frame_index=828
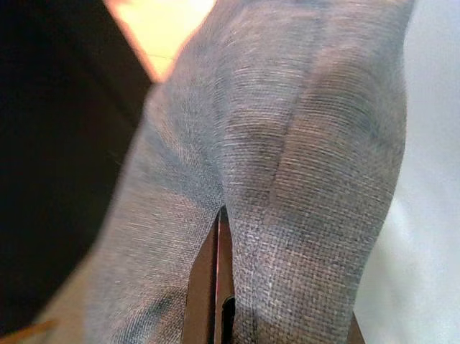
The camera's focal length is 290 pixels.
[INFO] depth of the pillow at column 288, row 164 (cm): 6.9
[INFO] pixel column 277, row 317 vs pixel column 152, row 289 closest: pixel column 277, row 317
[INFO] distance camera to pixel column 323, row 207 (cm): 6.5
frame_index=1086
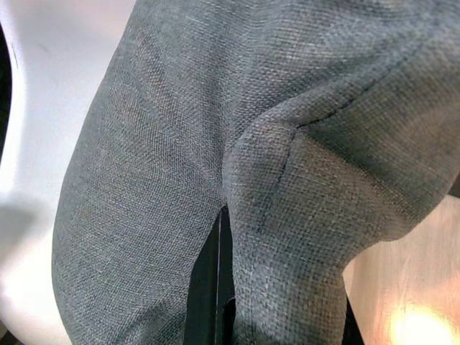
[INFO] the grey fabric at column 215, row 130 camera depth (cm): 9.7
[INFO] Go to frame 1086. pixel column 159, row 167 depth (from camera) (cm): 11.6
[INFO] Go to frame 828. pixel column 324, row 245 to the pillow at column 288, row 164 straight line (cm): 2.0
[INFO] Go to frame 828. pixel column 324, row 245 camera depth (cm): 6.3
